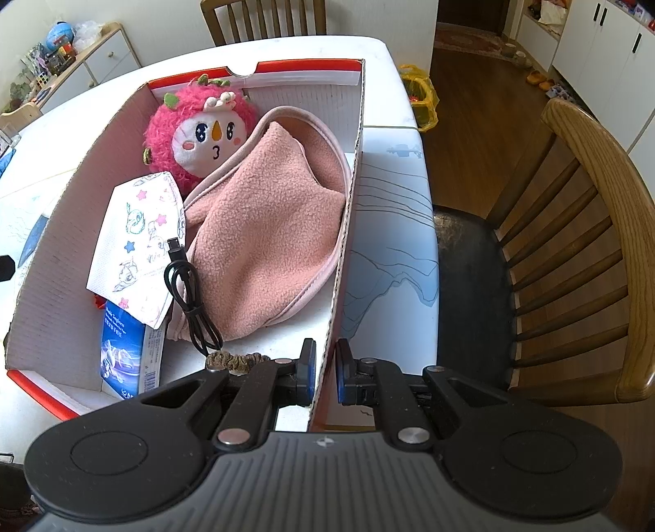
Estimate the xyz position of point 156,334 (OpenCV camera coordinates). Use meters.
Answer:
(-0.108, 0.041, 0.173)

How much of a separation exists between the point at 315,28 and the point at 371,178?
932 millimetres

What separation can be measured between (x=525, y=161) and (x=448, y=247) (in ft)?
0.776

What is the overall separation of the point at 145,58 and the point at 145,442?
153.7 cm

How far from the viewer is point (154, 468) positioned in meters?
0.040

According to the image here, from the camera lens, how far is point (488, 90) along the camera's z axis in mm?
1438

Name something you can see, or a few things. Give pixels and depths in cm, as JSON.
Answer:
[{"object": "table", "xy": [393, 229], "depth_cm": 24.6}]

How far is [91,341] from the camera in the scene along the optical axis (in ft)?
0.627

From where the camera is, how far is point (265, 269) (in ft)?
0.635

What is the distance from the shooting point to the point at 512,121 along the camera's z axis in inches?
51.50

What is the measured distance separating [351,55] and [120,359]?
474mm

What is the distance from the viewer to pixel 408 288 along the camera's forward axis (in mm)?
225

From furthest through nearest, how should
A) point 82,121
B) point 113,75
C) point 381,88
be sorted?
point 113,75, point 82,121, point 381,88

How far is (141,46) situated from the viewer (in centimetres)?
87.5

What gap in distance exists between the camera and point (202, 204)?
7.03 inches

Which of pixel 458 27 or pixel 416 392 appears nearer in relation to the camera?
pixel 416 392

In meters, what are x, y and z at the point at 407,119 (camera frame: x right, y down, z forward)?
(0.091, -0.168, 0.302)

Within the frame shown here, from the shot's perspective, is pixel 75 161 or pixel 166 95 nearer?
pixel 166 95
